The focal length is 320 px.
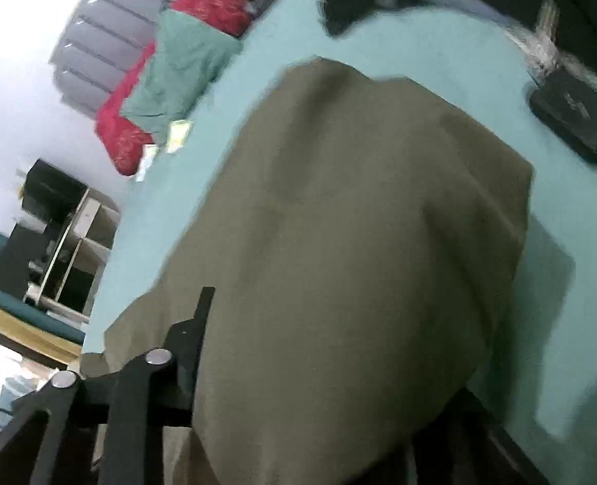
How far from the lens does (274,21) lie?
0.753 metres

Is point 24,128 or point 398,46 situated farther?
point 24,128

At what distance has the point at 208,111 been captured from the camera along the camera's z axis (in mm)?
823

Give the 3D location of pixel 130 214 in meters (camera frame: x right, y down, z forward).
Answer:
(-0.659, -0.106, 1.136)

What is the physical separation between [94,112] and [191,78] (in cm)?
104.4

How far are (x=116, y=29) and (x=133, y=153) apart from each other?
75.7cm

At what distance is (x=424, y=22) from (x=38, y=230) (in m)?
2.334

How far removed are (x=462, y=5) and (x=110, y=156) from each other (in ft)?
5.320

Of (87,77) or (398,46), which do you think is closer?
(398,46)

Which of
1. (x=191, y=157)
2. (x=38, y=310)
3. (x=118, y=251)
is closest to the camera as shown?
(x=191, y=157)

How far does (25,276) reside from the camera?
4.632 feet

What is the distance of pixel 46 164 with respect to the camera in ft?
5.006

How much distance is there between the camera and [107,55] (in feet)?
4.311

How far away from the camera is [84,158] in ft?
5.622

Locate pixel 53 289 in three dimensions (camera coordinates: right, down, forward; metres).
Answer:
(-1.396, 0.308, 1.437)

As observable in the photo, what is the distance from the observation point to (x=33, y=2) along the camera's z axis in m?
0.911

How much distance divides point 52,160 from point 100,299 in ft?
4.718

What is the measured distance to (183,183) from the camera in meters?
0.664

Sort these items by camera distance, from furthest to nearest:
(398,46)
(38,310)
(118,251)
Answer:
(38,310) → (118,251) → (398,46)

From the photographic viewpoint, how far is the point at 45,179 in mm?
1507

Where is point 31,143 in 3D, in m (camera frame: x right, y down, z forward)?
(-1.788, -0.651, 1.516)

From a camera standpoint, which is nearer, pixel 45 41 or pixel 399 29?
pixel 399 29

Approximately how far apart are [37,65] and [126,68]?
0.616 metres
